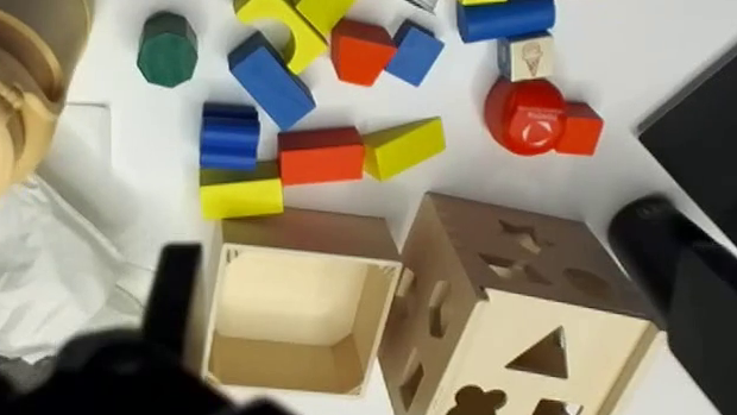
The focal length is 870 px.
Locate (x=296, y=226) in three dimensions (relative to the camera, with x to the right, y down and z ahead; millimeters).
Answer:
(-55, 14, 661)

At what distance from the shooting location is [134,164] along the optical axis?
2.106 feet

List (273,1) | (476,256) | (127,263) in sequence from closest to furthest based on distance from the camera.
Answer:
1. (273,1)
2. (476,256)
3. (127,263)

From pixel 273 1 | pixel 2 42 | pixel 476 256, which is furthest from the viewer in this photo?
pixel 476 256

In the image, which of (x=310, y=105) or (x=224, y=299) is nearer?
(x=310, y=105)

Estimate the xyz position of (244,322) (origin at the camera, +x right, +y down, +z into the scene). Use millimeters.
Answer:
(-105, 97, 730)

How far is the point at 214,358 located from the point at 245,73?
24.9cm

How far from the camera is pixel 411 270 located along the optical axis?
0.69 m

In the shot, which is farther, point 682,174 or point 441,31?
point 682,174

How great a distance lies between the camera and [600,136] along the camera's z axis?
2.267 feet

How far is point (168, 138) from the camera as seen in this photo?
63.5 centimetres

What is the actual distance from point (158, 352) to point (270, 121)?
0.54 meters

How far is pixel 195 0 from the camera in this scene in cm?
58.7

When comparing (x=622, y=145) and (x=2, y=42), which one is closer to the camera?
(x=2, y=42)

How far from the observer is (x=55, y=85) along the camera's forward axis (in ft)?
1.40

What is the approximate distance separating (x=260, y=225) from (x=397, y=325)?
0.465 ft

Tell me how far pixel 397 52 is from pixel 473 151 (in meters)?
0.11

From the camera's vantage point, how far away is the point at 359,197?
68.8 cm

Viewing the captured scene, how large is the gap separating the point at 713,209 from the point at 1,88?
56.7cm

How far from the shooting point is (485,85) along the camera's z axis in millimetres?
655

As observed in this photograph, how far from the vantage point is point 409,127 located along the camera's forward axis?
659 millimetres

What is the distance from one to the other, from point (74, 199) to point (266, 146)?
0.502 ft

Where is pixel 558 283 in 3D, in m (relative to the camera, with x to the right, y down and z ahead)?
(0.130, 0.052, 0.627)
